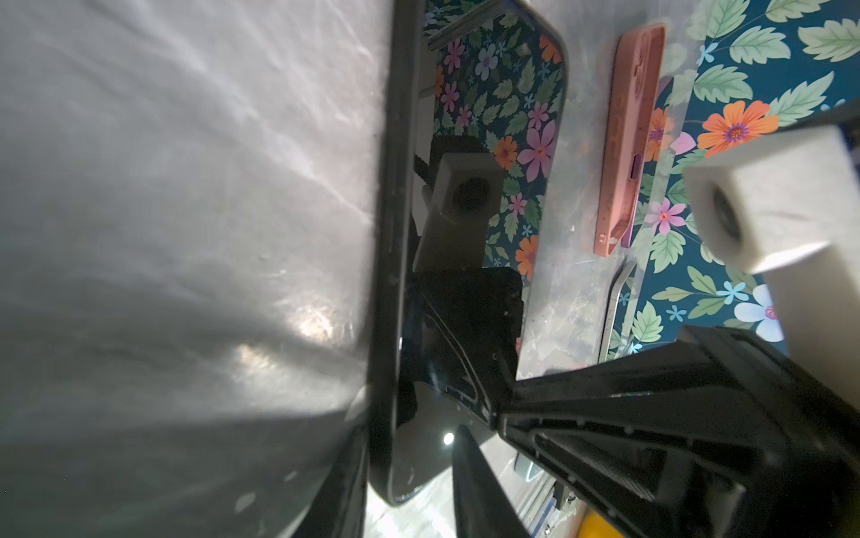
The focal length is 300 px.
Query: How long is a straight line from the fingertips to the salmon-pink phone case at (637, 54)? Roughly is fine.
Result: The salmon-pink phone case at (637, 54) is 27cm away.
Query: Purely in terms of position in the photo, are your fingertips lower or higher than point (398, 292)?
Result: The fingertips are lower in the photo.
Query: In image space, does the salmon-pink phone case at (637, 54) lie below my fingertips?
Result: No.
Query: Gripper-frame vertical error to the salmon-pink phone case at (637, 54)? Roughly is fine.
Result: You'd move 12cm up.
